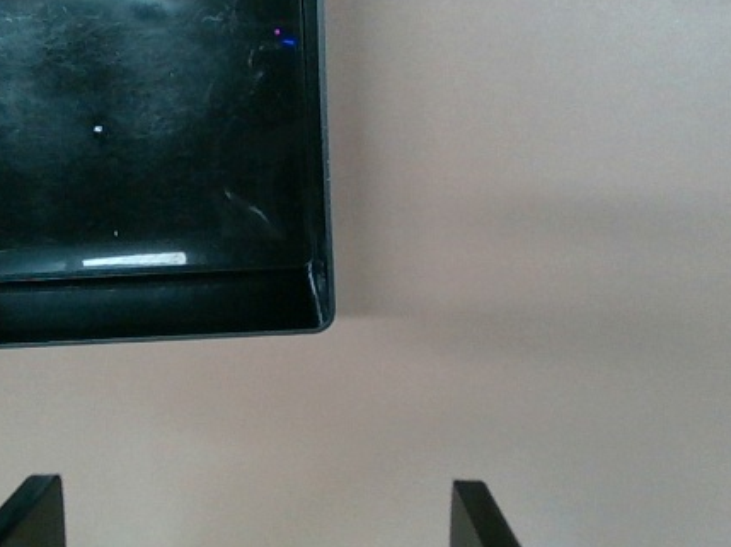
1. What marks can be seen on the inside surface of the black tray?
Light scratches and scuffs.
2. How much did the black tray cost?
Can't tell from the photo.
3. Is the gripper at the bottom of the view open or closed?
The gripper is open, with its two fingers spread apart.
4. Which one is less deep in the scene, the point at (91, 256) or the box located at (321, 154)?
The box located at (321, 154)
